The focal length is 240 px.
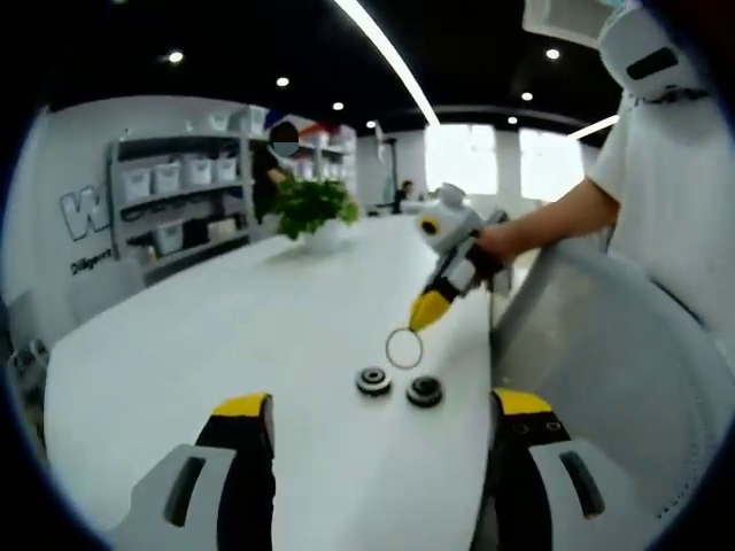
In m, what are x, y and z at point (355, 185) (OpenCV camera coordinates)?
(-0.400, -1.915, 4.588)

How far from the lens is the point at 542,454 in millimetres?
48

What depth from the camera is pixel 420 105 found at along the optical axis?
10.869 ft

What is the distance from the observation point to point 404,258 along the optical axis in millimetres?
790

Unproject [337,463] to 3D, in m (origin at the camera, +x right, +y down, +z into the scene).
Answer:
(-0.037, 0.177, 0.187)

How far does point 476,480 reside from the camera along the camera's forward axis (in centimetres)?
15.4

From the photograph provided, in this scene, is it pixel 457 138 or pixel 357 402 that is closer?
pixel 357 402

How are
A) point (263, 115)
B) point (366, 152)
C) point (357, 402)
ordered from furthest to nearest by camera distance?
point (366, 152)
point (263, 115)
point (357, 402)

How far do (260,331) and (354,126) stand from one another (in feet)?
17.308

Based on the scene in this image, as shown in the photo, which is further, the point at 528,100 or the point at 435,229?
the point at 528,100

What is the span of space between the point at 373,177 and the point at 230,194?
129.99 inches

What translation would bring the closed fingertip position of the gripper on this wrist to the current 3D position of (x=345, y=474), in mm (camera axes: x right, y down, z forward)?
(-32, 123, 60)

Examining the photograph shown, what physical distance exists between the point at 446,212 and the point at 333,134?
4.421 m

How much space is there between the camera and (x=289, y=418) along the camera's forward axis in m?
0.239

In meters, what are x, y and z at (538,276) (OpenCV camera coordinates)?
(0.249, -0.008, 0.314)

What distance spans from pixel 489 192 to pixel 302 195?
4745 millimetres

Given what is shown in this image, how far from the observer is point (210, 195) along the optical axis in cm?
219.7

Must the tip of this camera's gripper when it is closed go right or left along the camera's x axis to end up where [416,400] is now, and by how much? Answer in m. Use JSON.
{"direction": "right", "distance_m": 0.042}

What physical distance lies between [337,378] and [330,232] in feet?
2.260

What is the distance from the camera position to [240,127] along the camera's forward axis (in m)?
1.918

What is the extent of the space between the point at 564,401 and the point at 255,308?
584mm

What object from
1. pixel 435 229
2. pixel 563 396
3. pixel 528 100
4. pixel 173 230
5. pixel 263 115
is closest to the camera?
pixel 563 396

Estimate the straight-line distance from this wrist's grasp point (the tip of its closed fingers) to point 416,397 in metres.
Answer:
0.154

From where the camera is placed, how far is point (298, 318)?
0.461m

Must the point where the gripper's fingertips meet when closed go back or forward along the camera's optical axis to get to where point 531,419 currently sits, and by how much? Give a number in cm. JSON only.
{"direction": "back", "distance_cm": 4.5}

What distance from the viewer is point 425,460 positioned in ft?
0.608

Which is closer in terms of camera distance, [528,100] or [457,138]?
[528,100]
